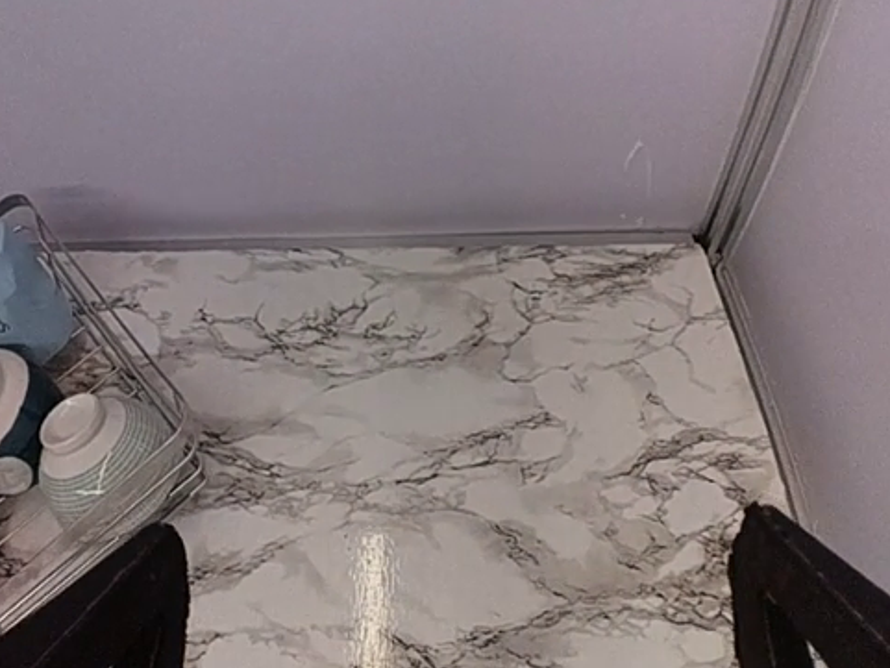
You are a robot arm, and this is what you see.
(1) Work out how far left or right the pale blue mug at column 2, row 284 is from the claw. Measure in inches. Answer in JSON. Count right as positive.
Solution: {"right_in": -12.8}
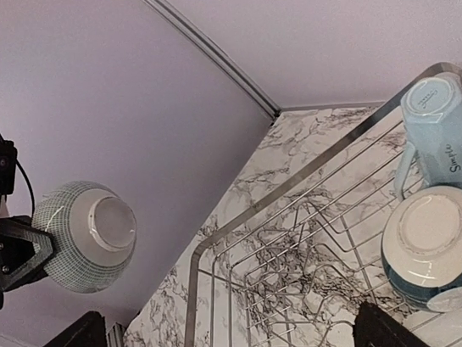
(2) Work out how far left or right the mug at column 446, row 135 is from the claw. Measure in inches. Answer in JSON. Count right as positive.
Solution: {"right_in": 7.0}
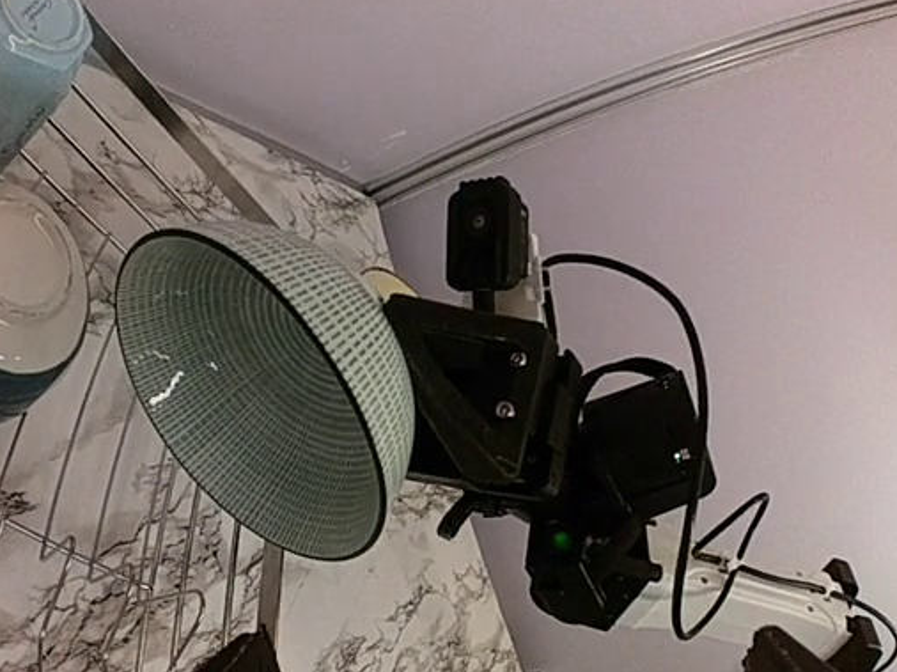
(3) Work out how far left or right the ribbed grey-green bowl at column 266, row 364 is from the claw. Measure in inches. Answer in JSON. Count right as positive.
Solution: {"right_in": -3.4}
